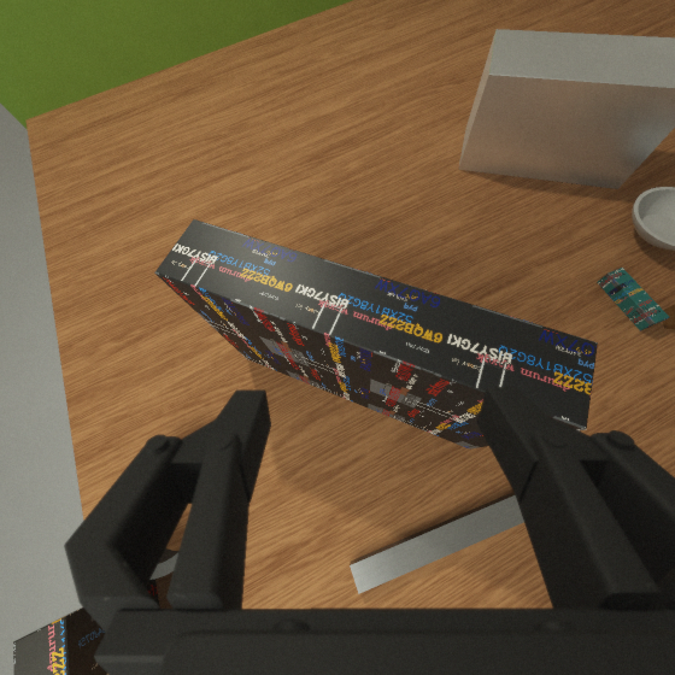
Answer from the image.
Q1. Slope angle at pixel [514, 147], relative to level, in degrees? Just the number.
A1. 90

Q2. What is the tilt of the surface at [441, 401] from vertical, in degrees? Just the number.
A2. 0

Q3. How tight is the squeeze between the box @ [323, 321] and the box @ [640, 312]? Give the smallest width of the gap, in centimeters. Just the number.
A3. 19.9

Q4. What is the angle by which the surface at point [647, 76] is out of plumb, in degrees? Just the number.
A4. 90

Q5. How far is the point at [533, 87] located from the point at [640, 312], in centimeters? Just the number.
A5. 27.2

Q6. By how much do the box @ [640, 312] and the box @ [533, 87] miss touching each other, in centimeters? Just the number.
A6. 14.4

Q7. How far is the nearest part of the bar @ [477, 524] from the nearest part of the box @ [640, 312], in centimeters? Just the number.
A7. 20.8

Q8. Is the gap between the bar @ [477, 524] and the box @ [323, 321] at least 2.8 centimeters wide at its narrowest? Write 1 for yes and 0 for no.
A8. 1

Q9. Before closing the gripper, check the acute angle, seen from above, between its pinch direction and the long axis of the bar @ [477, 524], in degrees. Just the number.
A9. 20

